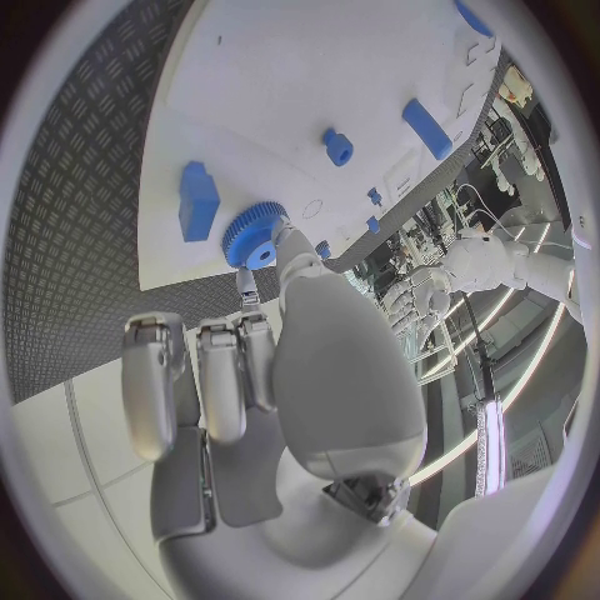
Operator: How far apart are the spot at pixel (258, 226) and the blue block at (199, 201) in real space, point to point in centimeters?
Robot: 5.9 centimetres
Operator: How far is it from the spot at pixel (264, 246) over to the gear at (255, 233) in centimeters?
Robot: 1.1 centimetres
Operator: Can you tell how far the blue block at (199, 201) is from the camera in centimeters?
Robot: 5.4 centimetres
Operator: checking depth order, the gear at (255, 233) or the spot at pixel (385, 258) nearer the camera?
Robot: the gear at (255, 233)
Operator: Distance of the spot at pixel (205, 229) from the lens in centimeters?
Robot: 6.6 centimetres
